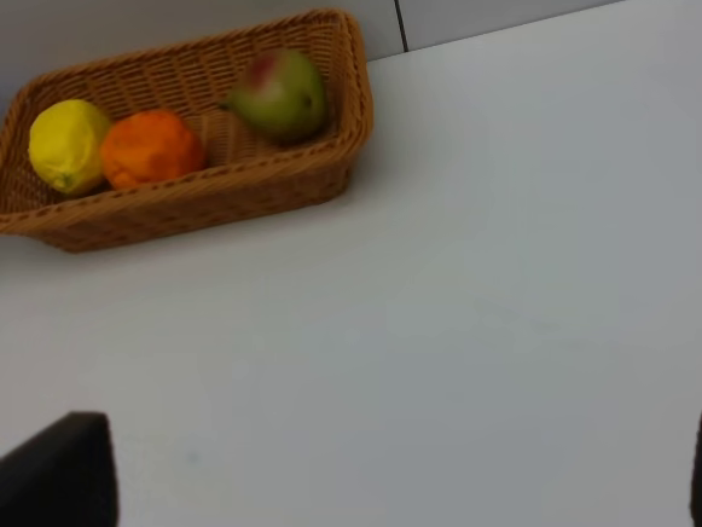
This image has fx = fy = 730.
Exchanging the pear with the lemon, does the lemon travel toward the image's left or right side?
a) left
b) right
b) right
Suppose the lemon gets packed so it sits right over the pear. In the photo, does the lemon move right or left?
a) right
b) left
a) right
